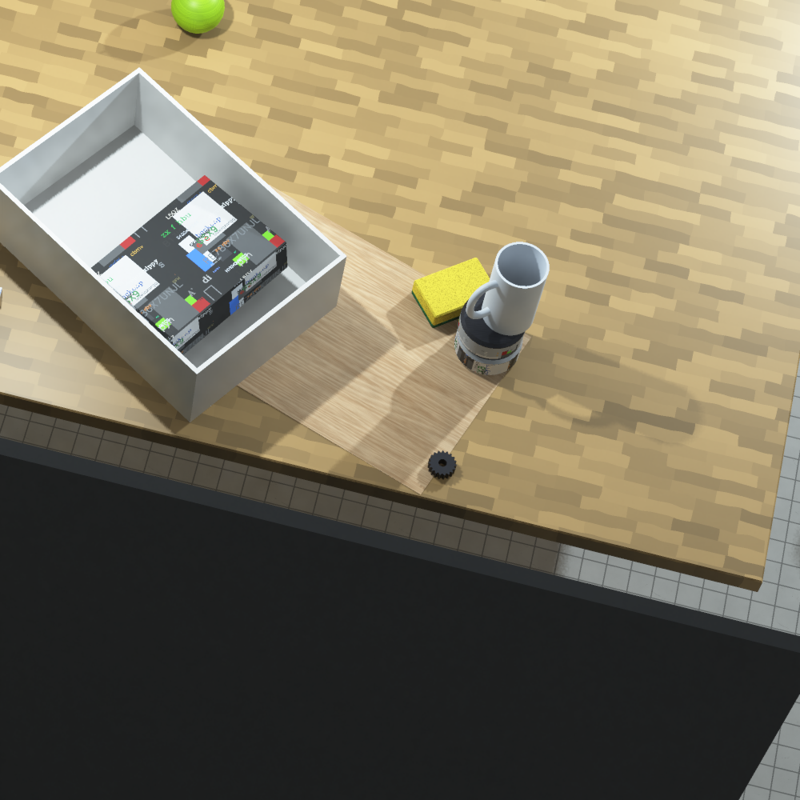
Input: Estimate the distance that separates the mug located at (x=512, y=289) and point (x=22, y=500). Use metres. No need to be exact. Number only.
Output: 0.7
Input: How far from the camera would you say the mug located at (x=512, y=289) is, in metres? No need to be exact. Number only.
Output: 3.8
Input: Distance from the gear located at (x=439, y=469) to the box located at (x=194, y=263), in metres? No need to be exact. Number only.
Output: 0.4
